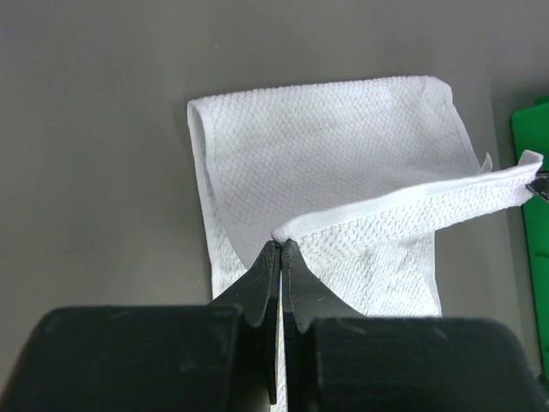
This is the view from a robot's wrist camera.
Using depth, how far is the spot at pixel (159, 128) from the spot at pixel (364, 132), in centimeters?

16.7 cm.

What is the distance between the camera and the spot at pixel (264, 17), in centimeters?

25.8 cm.

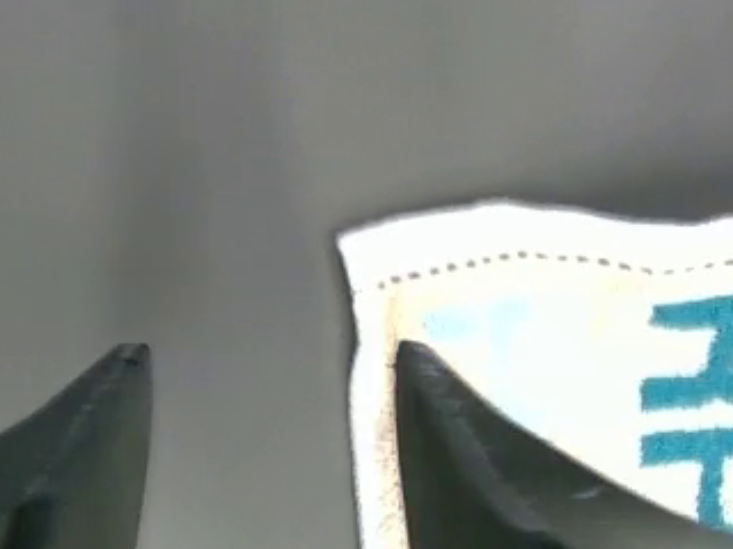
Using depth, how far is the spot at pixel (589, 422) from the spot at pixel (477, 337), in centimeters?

3.8 cm.

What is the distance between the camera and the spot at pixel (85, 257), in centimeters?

17.2 cm.

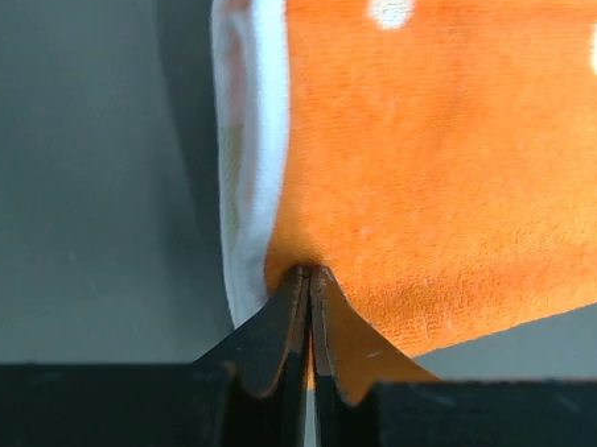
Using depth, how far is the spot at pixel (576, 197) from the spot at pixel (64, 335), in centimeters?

16.3 cm.

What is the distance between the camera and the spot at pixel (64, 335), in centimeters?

13.3 cm.

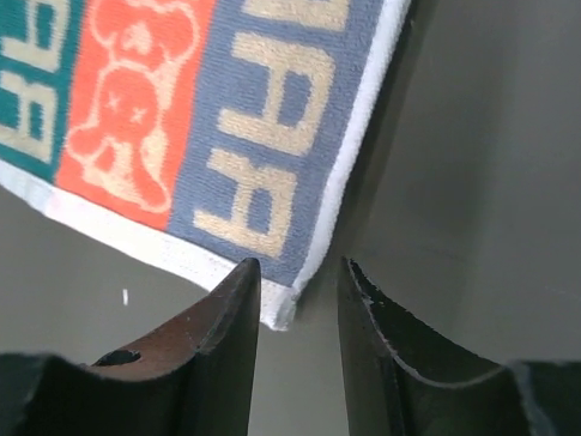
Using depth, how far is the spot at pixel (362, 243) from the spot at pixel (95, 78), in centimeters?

13.3 cm.

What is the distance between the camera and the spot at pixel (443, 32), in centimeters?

14.2 cm.

